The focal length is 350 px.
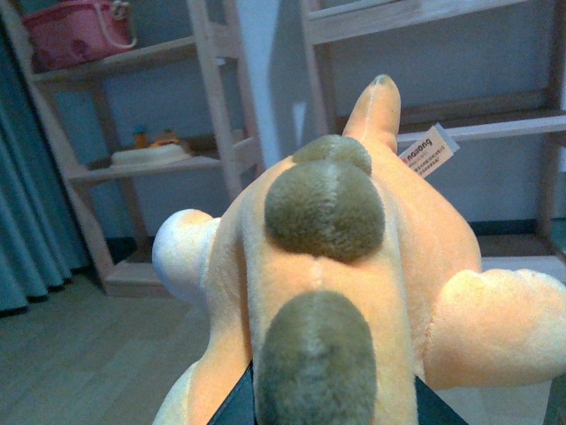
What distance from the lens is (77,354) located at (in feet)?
3.312

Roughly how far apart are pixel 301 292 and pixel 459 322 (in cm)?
7.7

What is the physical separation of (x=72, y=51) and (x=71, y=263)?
0.951m

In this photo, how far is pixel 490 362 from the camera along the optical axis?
0.116 metres

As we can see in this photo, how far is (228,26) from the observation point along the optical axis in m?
1.035

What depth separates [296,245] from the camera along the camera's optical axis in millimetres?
73

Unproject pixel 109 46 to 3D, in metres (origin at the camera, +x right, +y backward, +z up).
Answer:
(-0.486, -0.974, 0.475)

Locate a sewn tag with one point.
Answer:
(426, 152)

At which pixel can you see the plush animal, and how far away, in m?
(354, 292), 0.070 m

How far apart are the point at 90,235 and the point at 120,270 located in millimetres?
171

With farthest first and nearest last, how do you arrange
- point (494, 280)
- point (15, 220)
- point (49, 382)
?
1. point (15, 220)
2. point (49, 382)
3. point (494, 280)

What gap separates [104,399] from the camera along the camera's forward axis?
85.8cm

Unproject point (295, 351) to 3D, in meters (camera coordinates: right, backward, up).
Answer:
(0.002, -0.062, -0.024)

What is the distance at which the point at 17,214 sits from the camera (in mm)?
1354

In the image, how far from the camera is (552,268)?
0.875 m

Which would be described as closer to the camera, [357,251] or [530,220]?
[357,251]

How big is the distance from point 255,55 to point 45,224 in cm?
107.5

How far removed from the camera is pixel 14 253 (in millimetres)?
1345

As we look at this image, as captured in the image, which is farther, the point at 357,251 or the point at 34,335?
the point at 34,335
